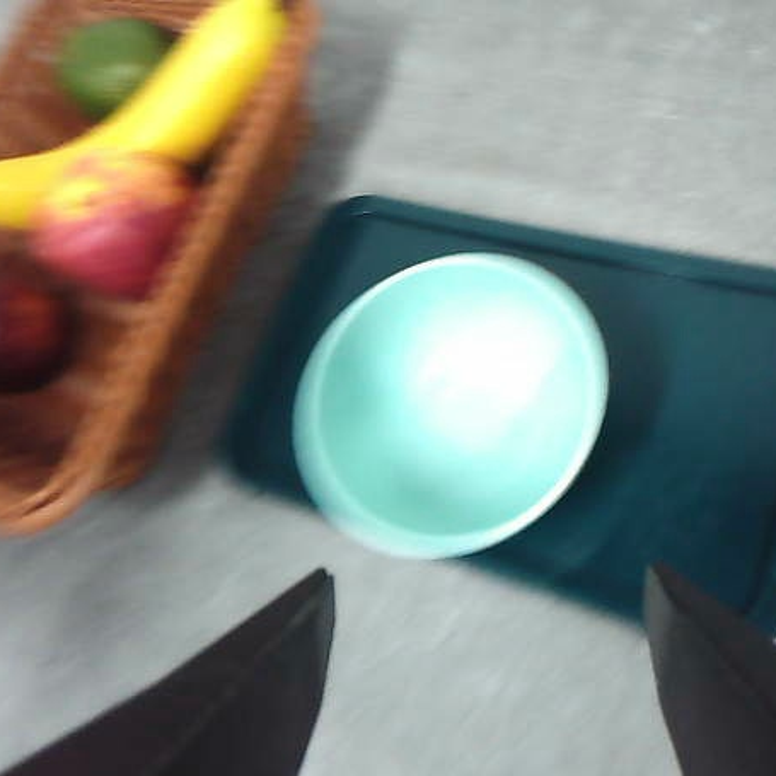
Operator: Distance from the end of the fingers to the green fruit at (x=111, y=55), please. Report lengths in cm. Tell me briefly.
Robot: 42.2 cm.
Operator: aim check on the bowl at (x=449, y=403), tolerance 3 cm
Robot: No.
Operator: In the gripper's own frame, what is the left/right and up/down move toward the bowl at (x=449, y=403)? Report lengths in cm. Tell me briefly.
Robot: You'd move 1.7 cm left and 5.6 cm down.
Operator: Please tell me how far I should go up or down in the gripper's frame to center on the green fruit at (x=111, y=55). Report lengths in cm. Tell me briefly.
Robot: The gripper should go 9.9 cm up.
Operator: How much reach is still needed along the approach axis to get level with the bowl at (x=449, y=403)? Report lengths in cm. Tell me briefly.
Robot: Roughly 23.0 cm ahead of the tips.
